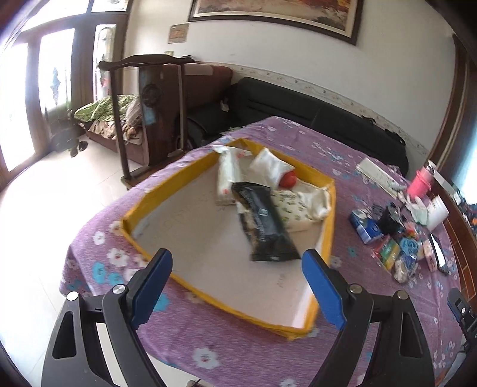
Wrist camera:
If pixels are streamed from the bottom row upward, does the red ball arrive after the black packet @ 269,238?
yes
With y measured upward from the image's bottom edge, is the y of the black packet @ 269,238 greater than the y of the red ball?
no
